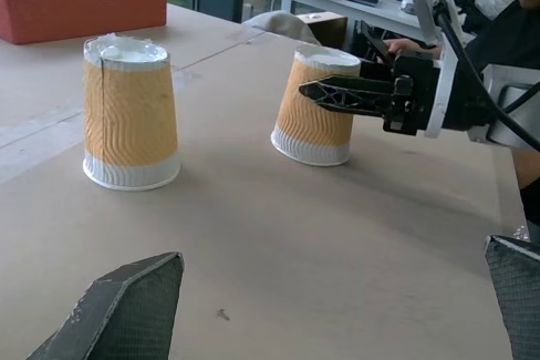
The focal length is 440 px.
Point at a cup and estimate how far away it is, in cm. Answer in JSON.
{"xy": [131, 115], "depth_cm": 28.3}
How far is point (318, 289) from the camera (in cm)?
25.8
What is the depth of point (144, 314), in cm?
7.8
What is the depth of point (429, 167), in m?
0.42
